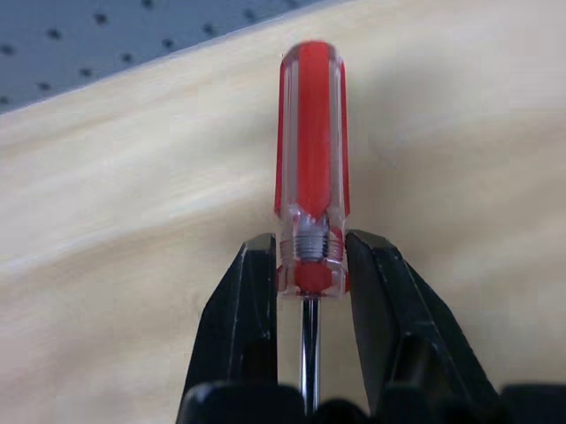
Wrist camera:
- camera range to the screwdriver (cm): 10
